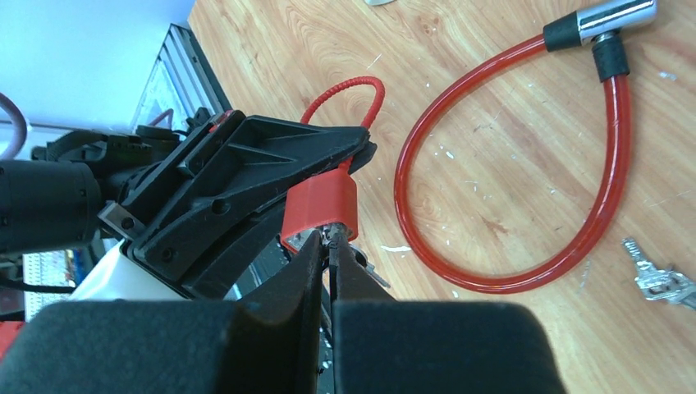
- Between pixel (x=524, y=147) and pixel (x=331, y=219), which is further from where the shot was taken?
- Pixel (x=524, y=147)
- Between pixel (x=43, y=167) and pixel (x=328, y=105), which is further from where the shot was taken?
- Pixel (x=328, y=105)
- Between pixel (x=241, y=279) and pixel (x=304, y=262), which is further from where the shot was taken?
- Pixel (x=241, y=279)
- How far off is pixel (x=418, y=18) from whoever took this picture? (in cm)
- 33.8 centimetres
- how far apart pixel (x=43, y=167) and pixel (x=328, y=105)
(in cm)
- 27.7 centimetres
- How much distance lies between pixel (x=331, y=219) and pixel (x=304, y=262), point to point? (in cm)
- 4.4 centimetres
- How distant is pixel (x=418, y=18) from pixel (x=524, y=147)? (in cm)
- 16.1 centimetres
